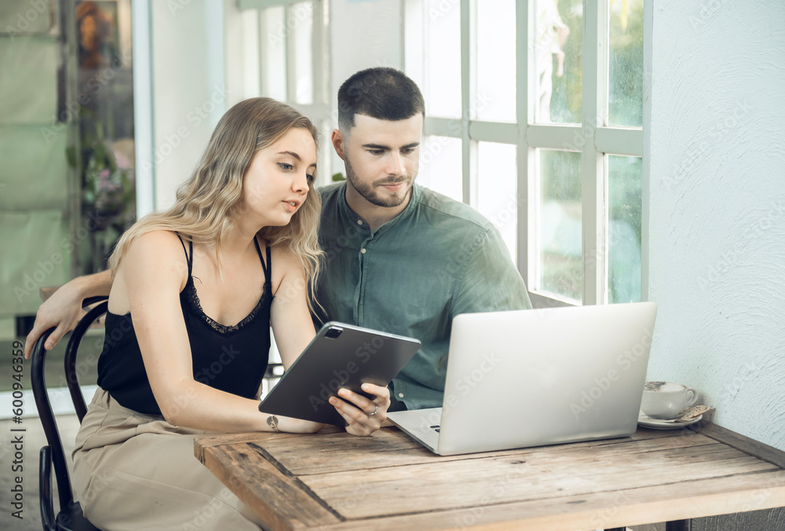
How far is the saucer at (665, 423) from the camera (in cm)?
321.4
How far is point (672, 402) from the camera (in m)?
3.245
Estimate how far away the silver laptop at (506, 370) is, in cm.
310.5
